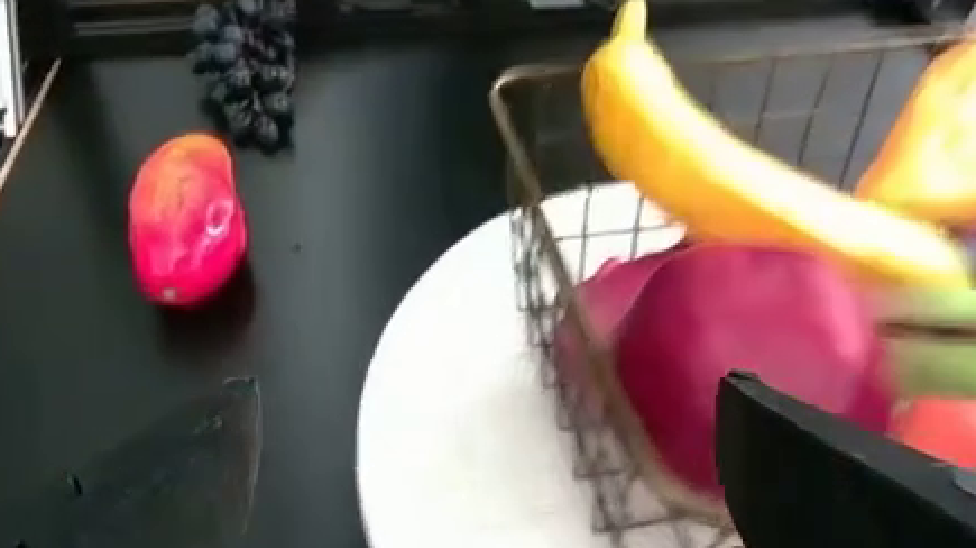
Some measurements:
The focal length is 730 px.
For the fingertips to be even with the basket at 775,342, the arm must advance 76 mm.
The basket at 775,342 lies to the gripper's right.
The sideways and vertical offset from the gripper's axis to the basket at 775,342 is 78 mm to the right and 22 mm down.
